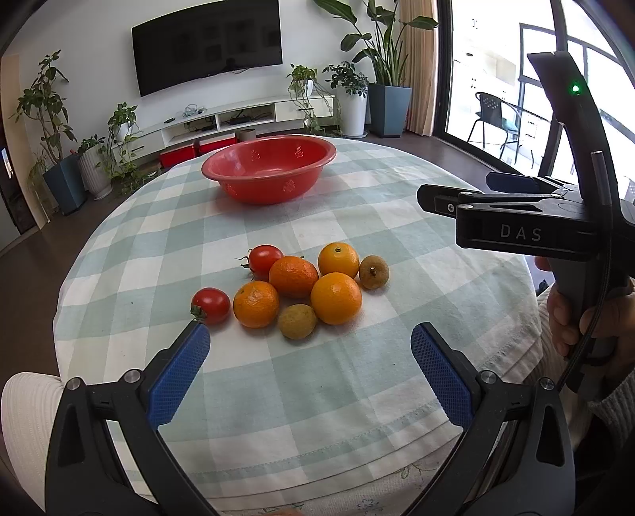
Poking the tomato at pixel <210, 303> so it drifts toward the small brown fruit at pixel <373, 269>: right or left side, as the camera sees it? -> Left.
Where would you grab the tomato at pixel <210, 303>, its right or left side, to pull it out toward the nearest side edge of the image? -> Left.
